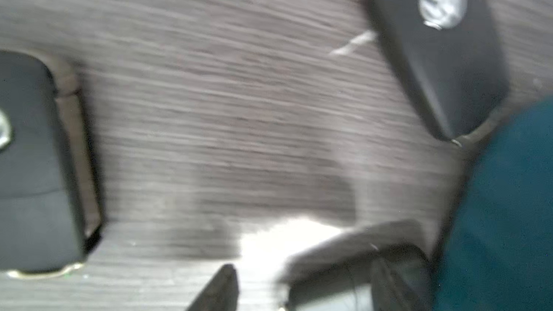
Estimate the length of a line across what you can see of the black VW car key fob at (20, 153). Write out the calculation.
Real size: about 6.6 cm
Opposite edges: (20, 51), (20, 276)
Apparent size = 276 - 51 = 225 px
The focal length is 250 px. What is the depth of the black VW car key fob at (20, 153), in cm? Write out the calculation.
Distance from the camera = focal length * real size / apparent size = 250 * 6.6 / 225 = 7.3 cm
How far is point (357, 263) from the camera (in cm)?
10.9
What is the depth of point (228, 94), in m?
0.086
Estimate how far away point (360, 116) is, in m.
0.097
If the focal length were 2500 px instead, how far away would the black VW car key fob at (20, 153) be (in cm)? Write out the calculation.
Distance from the camera = focal length * real size / apparent size = 2500 * 6.6 / 225 = 73.3 cm
